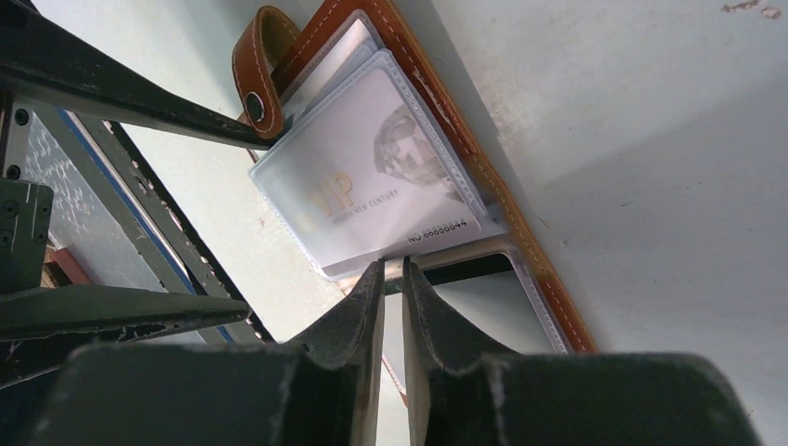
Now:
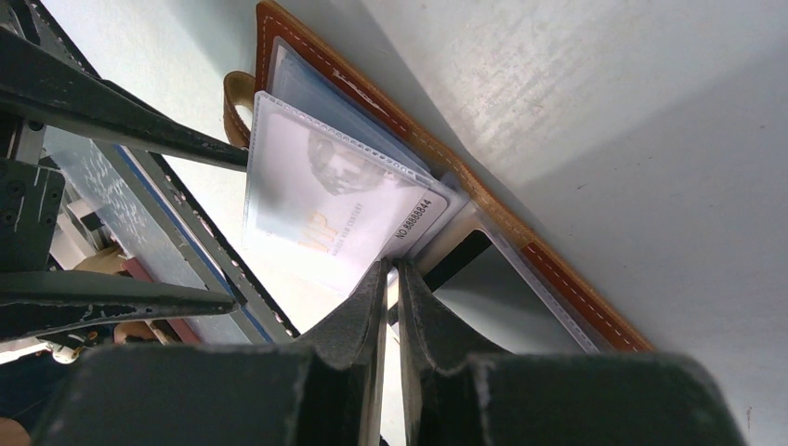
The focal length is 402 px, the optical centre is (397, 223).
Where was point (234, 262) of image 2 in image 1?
[204, 259]
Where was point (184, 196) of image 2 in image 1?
[152, 185]
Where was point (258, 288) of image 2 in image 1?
[229, 287]
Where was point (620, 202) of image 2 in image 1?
[661, 220]
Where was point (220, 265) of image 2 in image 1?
[184, 261]
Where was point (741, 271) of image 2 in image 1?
[766, 289]
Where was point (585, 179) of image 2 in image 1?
[631, 198]
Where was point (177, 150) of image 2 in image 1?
[197, 131]
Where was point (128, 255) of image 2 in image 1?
[57, 244]
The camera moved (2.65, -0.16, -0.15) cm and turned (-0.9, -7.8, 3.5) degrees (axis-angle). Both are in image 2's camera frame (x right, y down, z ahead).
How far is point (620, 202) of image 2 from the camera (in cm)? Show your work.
In image 1: (661, 220)
Lens distortion: small
Corrected for the turn = (661, 220) rotated by (0.9, 7.8, -3.5) degrees = (747, 193)
Parallax in x = 747 − 620 = 127 px
Pixels from centre = 747 − 397 = 350 px
Depth = (focal length × move right − pixels from centre × move ahead) / parallax = (402 × 2.65 − 350 × (-0.15)) / 127 = (1065.3 − (-52.5)) / 127 = 1117.8 / 127 = 8.8 cm
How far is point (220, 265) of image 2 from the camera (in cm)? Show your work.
In image 1: (184, 261)
Lens distortion: small
Corrected for the turn = (184, 261) rotated by (0.9, 7.8, -3.5) degrees = (252, 263)
Parallax in x = 252 − 220 = 32 px
Pixels from centre = 252 − 397 = -145 px
Depth = (focal length × move right − pixels from centre × move ahead) / parallax = (402 × 2.65 − (-145) × (-0.15)) / 32 = (1065.3 − 21.75) / 32 = 1043.55 / 32 = 32.6 cm
